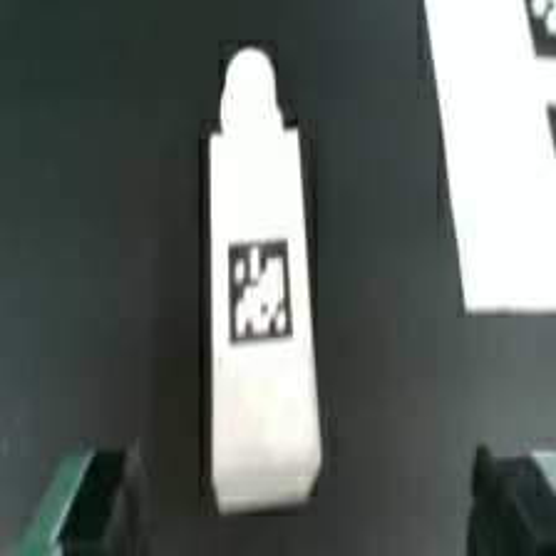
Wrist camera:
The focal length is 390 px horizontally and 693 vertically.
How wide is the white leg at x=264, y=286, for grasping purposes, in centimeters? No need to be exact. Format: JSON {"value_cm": 3}
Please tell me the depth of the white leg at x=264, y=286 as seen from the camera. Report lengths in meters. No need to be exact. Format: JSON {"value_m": 0.12}
